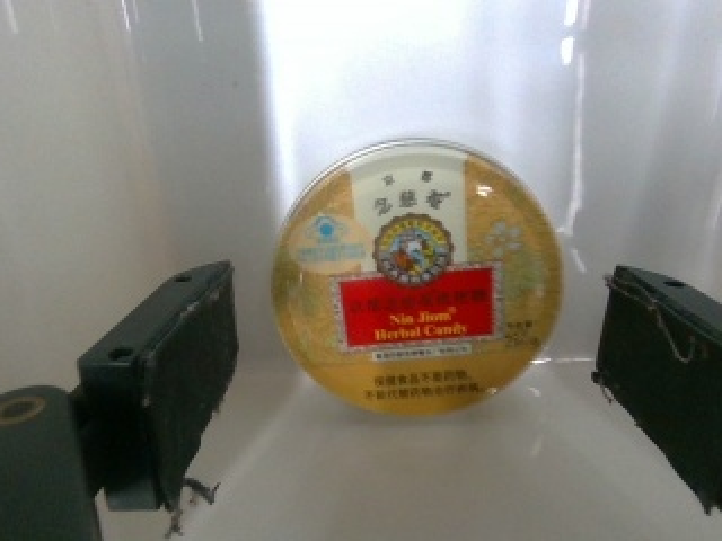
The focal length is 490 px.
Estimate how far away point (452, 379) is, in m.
0.127
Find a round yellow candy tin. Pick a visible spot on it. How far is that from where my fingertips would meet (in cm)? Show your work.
Where the fingertips would meet: at (408, 298), depth ≈ 11.2 cm
Round yellow candy tin: at (416, 276), depth ≈ 11.7 cm
Forward = object depth - fingertip depth = 11.7 - 11.2 = 0.5 cm
Right of the fingertips ≈ 0.2 cm
Down from the fingertips ≈ -0.5 cm
Distance = √(forward² + right² + down²) = √(0.5² + 0.2² + (-0.5)²) = 0.7 cm
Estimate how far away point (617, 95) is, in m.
0.127
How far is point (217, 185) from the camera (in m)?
0.137
